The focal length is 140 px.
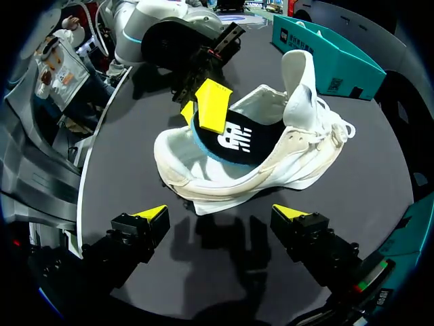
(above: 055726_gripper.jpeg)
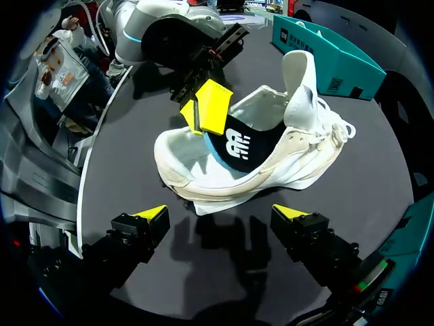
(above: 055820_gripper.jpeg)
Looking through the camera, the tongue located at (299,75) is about 9.5 cm away.
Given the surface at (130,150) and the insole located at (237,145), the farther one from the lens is the surface at (130,150).
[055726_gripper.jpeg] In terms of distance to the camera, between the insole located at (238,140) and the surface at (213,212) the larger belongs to the surface at (213,212).
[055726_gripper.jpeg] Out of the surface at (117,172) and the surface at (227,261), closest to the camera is the surface at (227,261).
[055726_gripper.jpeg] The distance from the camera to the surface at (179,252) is 16.5 cm.
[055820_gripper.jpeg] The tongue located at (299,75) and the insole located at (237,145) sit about 8.3 cm from each other.
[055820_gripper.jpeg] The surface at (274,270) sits 14.0 cm from the camera.
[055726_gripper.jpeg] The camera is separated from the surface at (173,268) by 15.4 cm.
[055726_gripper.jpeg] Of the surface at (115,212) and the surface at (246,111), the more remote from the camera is the surface at (115,212).
